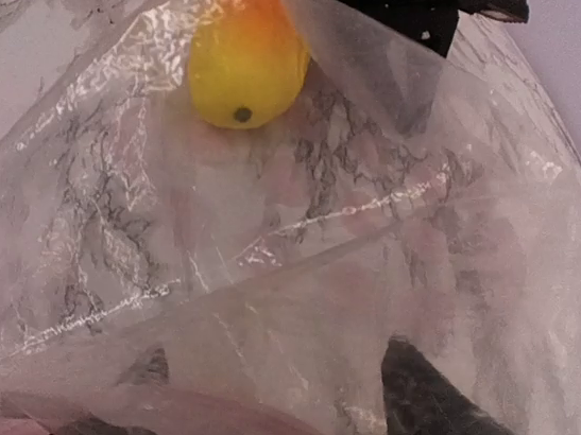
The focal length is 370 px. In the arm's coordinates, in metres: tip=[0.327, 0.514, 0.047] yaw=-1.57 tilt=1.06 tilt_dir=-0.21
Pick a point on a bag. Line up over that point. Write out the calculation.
Bag: at (158, 273)
Going straight down, the gripper lands at: (240, 369)
Error right in the image ≈ -0.032 m
Error up in the image ≈ 0.034 m
Image right, in the arm's axes = (cos(yaw), sin(yaw)) = (cos(-1.57), sin(-1.57)) = (0.001, -1.000)
Image up, in the arm's axes = (-sin(yaw), cos(yaw)) = (1.000, 0.001)
Move = error right × image right + error up × image up = -0.032 × (0.001, -1.000) + 0.034 × (1.000, 0.001) = (0.034, 0.032) m
Target = tip + move = (0.327, 0.514) + (0.034, 0.032) = (0.361, 0.546) m
Length of the move = √(0.034² + 0.032²) = 0.047 m
Lined up before moving (within 0.02 m)? 0.047 ≥ 0.02, so no
